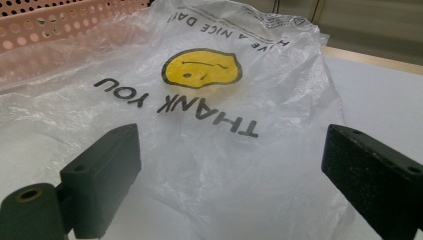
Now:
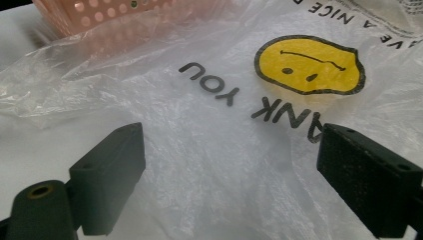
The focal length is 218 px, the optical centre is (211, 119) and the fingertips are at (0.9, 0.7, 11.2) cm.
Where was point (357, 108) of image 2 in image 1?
[237, 93]
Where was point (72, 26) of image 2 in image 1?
out of view
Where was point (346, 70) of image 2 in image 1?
[228, 68]
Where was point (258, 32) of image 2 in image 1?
[164, 50]
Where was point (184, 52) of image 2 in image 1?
[98, 70]
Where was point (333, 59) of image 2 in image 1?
[219, 62]
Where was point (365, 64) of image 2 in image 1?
[242, 63]
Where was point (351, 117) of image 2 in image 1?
[232, 99]
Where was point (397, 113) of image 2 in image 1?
[261, 91]
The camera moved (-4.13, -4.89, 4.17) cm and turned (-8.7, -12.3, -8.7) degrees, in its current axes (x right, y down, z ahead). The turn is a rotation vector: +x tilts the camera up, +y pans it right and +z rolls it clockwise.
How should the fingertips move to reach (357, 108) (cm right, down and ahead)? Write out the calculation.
Same point in image 1: (237, 93)
Lens distortion: small
Corrected for the turn = (237, 93) rotated by (8.7, 12.3, 8.7) degrees = (295, 65)
Parallax in x = 295 - 357 = -62 px
Pixels from centre = 295 - 211 = 84 px
Depth = (focal length * move right - pixels from centre * move ahead) / parallax = (218 * (-4.13) - 84 * 4.17) / (-62) = (-900.34 - 350.28) / (-62) = -1250.62 / (-62) = 20.2 cm
Right of the camera ≈ 13.7 cm
Down from the camera ≈ -1.1 cm
Offset = (right, down, depth) - fingertips = (13.7, -1.1, 20.2) - (0.9, 0.7, 11.2) = (12.8, -1.8, 9.0) cm
Would the fingertips close on that exact spot? no
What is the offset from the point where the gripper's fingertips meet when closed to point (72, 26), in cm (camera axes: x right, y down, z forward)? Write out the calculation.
Same point in image 1: out of view, so can't triangulate
Depth by eye ≈ 22.7 cm
Right of the camera ≈ -14.7 cm
Down from the camera ≈ -9.8 cm
Offset = (right, down, depth) - fingertips = (-14.7, -9.8, 22.7) - (0.9, 0.7, 11.2) = (-15.6, -10.5, 11.5) cm
Would the fingertips close on that exact spot? no
